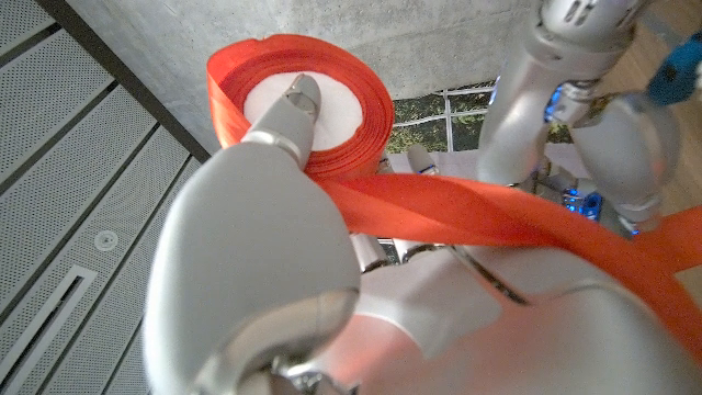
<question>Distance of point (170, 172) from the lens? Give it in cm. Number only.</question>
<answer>121.4</answer>
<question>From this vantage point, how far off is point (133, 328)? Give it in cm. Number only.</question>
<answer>103.6</answer>
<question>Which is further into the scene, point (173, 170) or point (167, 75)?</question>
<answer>point (173, 170)</answer>
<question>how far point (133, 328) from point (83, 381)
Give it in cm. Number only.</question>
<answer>18.8</answer>
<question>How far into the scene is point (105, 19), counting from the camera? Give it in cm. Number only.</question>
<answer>89.1</answer>
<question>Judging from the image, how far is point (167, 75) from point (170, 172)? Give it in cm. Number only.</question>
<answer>41.6</answer>
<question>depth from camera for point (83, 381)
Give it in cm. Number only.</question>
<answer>89.0</answer>
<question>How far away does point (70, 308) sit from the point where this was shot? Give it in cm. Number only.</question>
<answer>86.3</answer>
